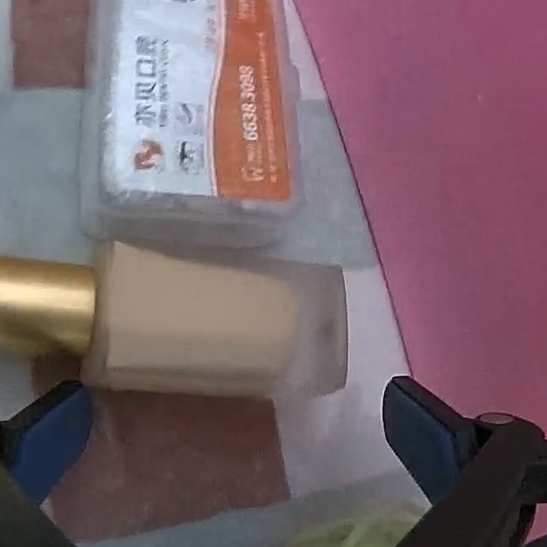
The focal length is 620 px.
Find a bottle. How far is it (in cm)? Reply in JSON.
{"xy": [149, 322], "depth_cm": 13.9}
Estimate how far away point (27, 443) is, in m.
0.100
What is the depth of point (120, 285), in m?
0.139
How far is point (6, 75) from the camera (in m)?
0.172
